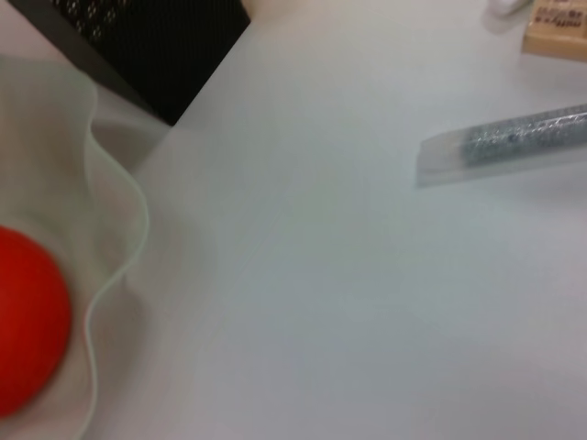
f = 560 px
The 3D distance between point <86, 313> and point <348, 87> comes to 154 millimeters.
Relative to the camera, point <348, 87> sits at a depth of 265 millimeters.
Between point <107, 119> and point <342, 381>, the one that lies farther from the camera is point <107, 119>.
